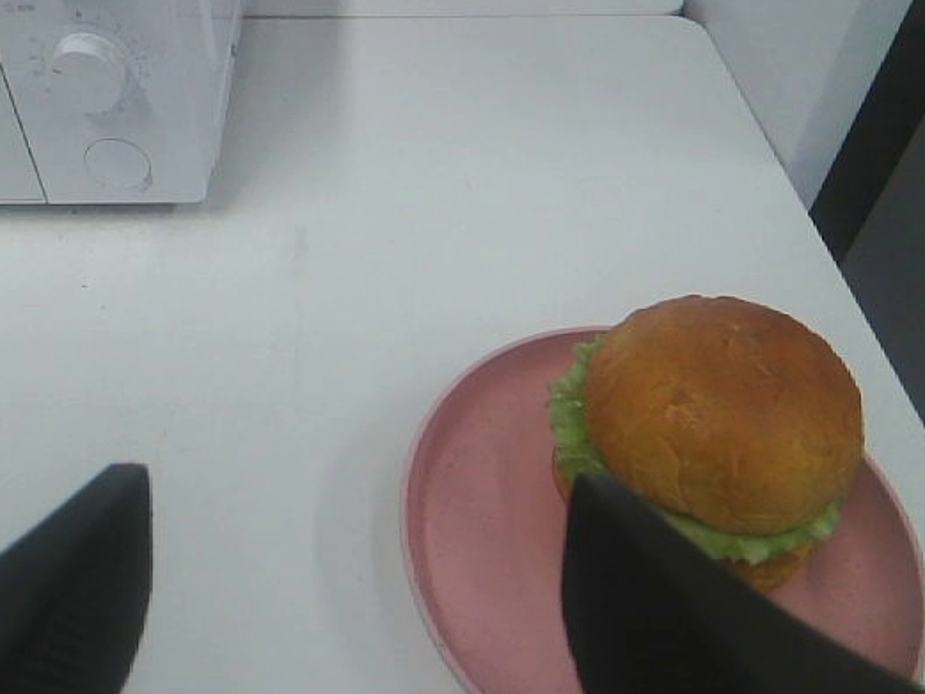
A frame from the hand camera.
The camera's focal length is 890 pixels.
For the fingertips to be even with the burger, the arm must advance sixteen centimetres.
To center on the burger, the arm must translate right.
